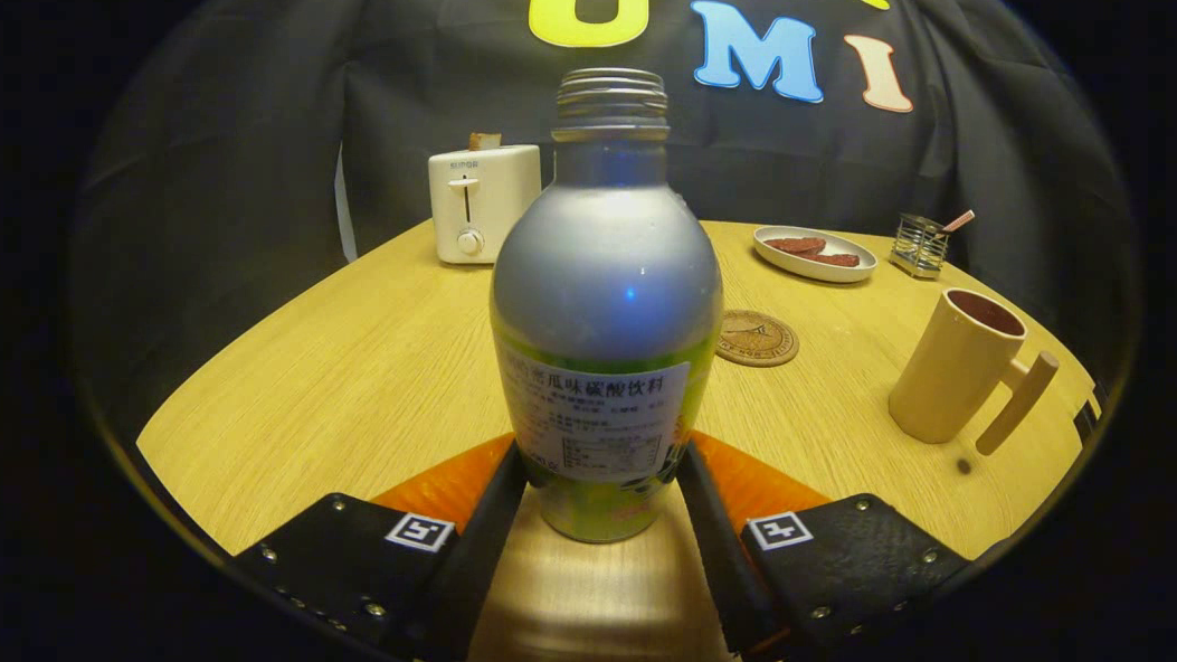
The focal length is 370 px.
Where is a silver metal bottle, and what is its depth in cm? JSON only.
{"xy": [606, 298], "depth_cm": 7.3}
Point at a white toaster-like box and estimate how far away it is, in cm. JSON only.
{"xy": [486, 182], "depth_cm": 38.0}
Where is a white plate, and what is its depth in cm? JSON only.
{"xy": [804, 266], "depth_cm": 41.3}
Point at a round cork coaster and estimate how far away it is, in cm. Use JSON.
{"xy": [755, 337], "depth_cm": 28.5}
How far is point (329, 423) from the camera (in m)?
0.174
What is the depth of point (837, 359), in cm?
25.4
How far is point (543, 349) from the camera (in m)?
0.079
